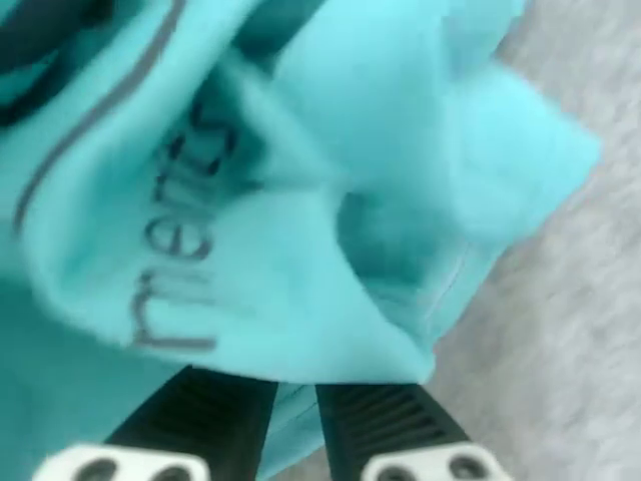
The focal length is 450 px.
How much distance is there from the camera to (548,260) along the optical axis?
0.481 feet

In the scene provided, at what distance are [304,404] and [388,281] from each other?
0.04m

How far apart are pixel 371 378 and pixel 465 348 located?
0.06 m

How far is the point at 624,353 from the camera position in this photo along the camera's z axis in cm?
15.8

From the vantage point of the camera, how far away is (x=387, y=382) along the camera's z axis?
0.320 ft

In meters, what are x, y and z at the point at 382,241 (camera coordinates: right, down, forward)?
(0.014, 0.000, 0.121)

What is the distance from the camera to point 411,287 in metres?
0.13

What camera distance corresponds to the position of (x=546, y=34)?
0.14 meters

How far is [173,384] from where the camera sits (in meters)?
0.10

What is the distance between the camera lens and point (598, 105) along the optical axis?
0.477 ft

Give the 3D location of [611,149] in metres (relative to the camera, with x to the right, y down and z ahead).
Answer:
(0.092, -0.030, 0.148)

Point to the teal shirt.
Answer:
(300,200)

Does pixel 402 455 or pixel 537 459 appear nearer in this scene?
pixel 402 455

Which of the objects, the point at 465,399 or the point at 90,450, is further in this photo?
the point at 465,399

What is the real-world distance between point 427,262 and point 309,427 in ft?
0.18

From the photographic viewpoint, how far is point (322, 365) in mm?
90

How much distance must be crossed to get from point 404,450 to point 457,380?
0.07 metres
